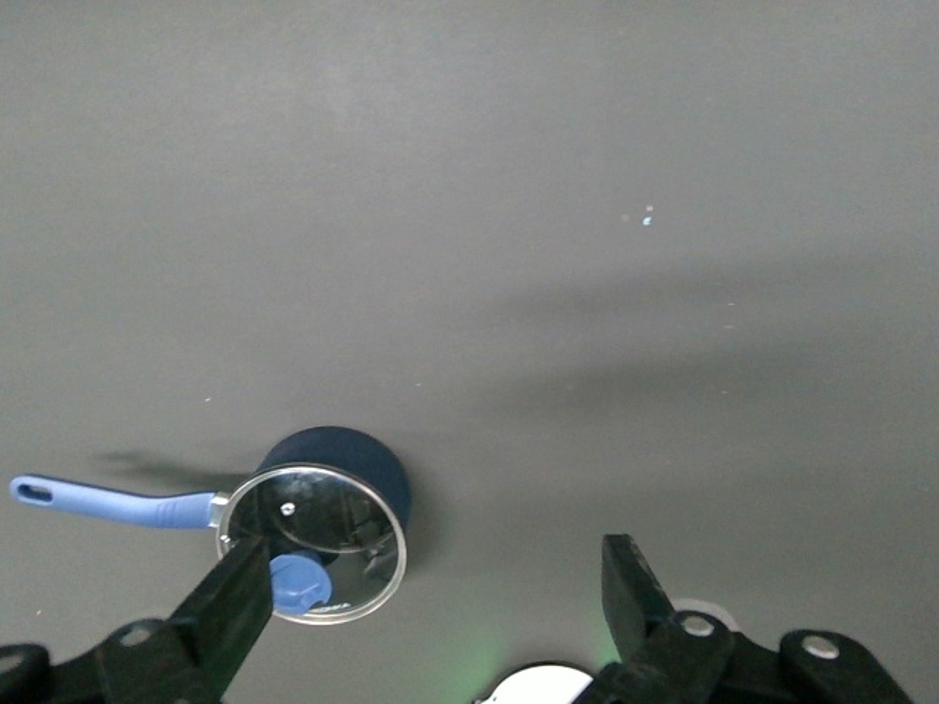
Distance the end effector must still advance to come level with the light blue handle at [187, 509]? Approx. 35.0 centimeters.
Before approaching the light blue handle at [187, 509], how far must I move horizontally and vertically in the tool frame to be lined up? 25.6 centimeters to the left, 10.9 centimeters down.
